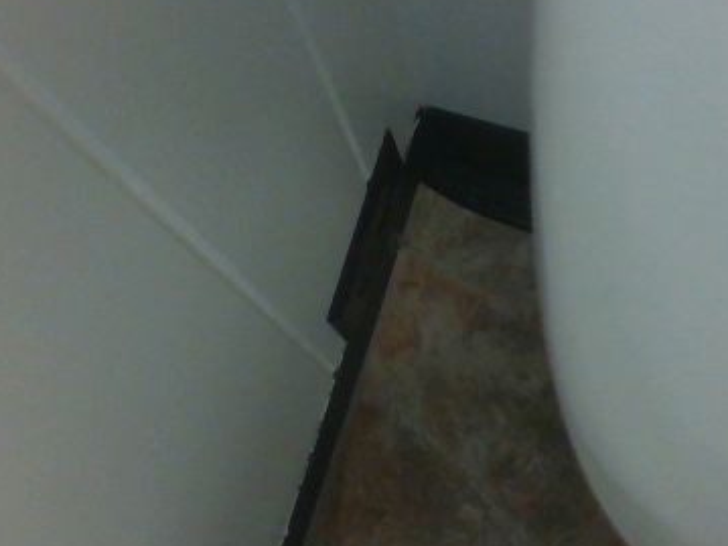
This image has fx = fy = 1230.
What's the camera's distance to point (187, 392)? Answer: approx. 48.0cm
As seen in the photo, which lies farther from the camera: point (341, 368) or point (193, 118)? Answer: point (341, 368)
which is nearer, point (65, 234) or point (473, 35) Answer: point (65, 234)
Which sits in front relative to the camera, point (175, 173) or point (396, 415)? Answer: point (175, 173)
what's the real distance point (187, 392) to point (175, 173) Answer: approx. 10.7cm
In three-dimensional space, how far apart are point (473, 35) and point (65, 234)? Answer: approx. 33.0cm
